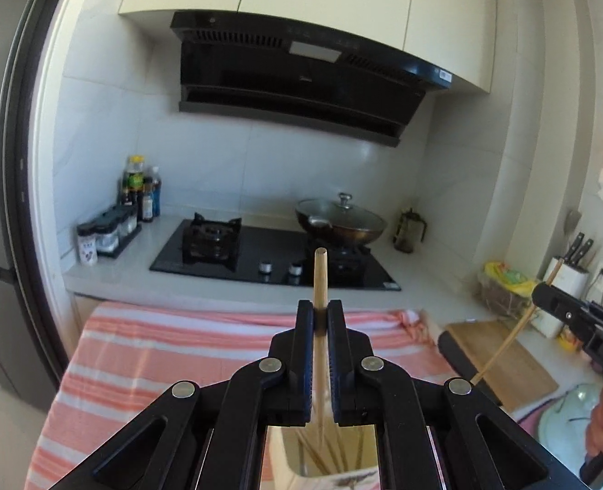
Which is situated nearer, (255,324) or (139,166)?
(255,324)

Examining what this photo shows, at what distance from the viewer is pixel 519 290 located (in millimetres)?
692

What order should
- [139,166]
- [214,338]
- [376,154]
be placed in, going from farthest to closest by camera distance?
[376,154] > [139,166] > [214,338]

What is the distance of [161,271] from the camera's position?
2.324ft

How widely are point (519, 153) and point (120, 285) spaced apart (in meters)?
1.290

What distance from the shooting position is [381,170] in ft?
3.958

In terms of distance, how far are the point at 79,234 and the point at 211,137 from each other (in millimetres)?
657

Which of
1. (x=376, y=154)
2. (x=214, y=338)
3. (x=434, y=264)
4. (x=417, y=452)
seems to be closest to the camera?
(x=417, y=452)

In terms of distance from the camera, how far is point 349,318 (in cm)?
69.7

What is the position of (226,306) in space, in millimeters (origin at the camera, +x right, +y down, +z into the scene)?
(-181, 148, 654)

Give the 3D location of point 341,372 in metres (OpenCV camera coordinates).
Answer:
(0.012, 0.038, 0.078)

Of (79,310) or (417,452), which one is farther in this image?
(79,310)

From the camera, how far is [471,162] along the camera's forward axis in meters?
0.883

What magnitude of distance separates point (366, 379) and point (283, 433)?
0.336 meters

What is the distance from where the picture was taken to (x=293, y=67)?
819mm

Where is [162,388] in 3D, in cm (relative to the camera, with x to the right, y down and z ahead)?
(-26.2, 26.7, 43.4)

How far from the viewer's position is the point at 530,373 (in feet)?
1.533

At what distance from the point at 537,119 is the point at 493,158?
278mm

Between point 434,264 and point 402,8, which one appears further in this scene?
point 434,264

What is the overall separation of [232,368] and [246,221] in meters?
0.744

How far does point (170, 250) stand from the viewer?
2.695 ft

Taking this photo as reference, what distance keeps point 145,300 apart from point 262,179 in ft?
2.334

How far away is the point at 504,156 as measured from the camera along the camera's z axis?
726mm
